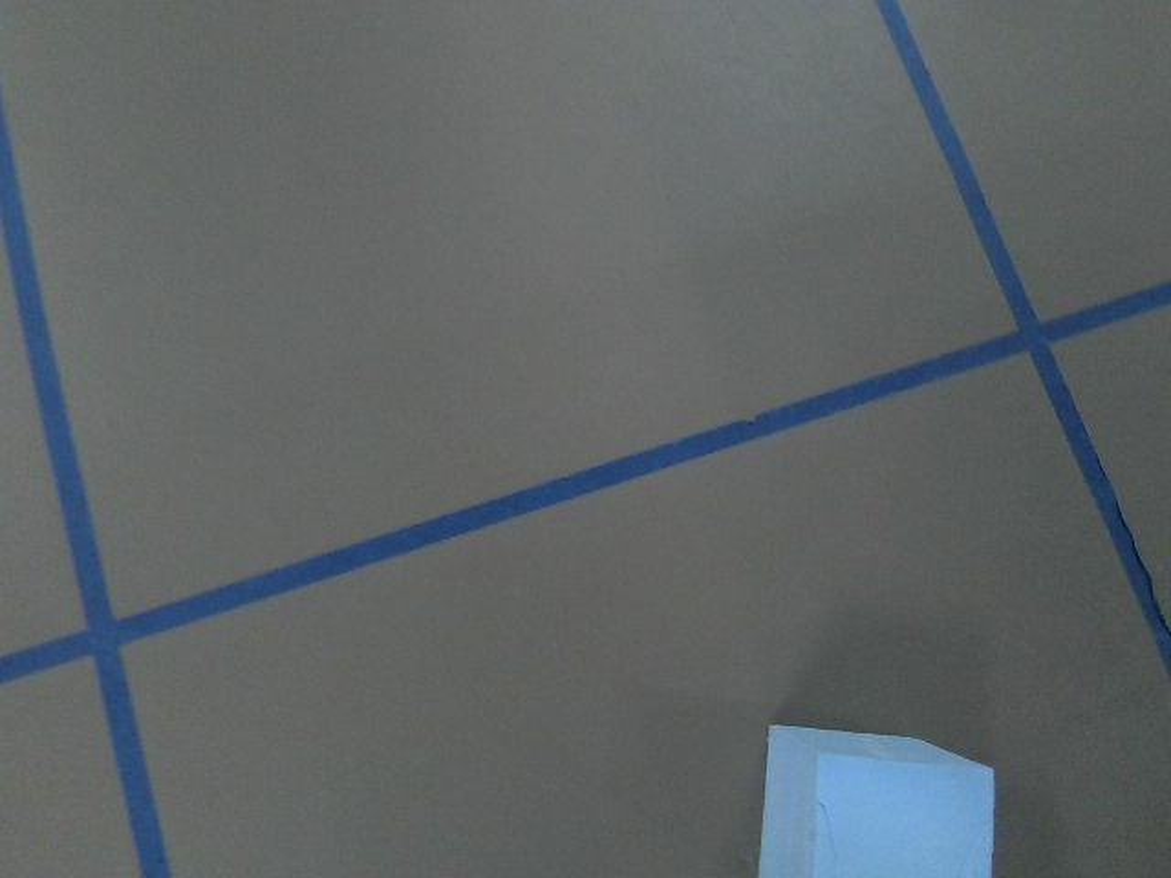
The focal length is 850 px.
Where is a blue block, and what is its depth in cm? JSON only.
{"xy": [860, 805], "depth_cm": 27.6}
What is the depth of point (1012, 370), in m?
0.370
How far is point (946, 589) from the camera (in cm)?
35.2
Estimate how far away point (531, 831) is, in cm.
32.7
